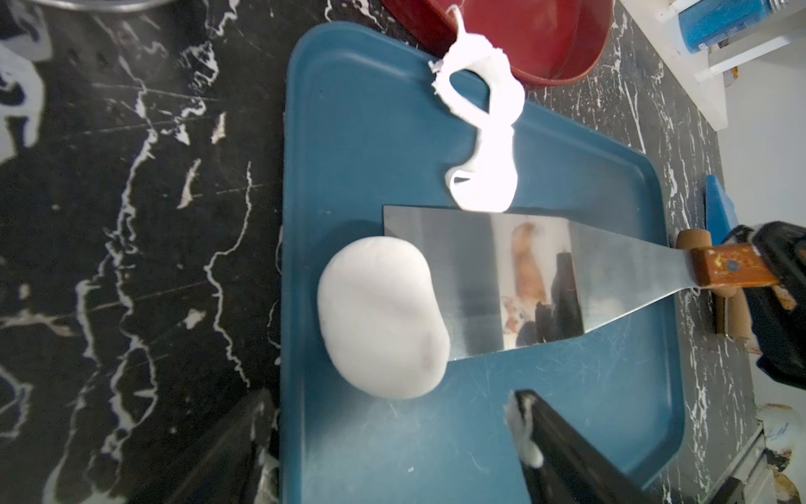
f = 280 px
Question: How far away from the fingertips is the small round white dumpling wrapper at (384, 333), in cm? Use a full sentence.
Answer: The distance from the fingertips to the small round white dumpling wrapper at (384, 333) is 3.0 cm.

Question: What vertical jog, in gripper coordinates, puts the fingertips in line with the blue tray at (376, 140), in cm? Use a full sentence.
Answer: The up/down offset of the blue tray at (376, 140) from the tool axis, in gripper coordinates, is 6.8 cm up.

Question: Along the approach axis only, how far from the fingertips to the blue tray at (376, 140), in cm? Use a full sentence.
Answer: The fingertips would come level with the blue tray at (376, 140) after a forward move of 8.7 cm.

